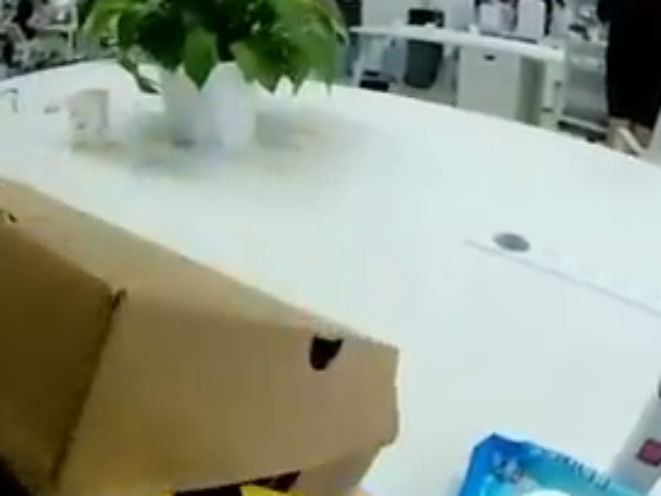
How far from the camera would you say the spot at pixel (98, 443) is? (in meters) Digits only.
0.073

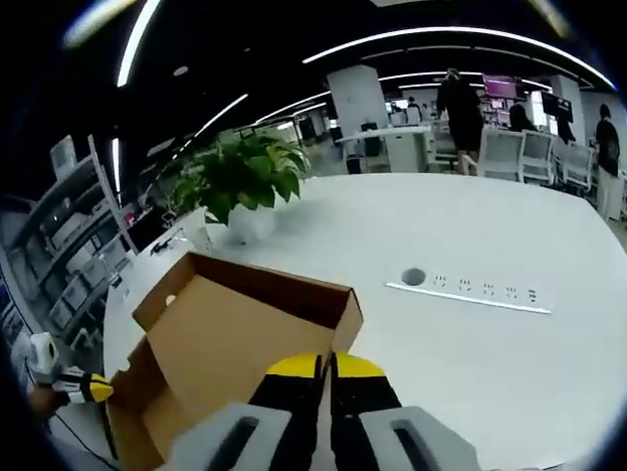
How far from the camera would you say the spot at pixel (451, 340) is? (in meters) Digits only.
0.197

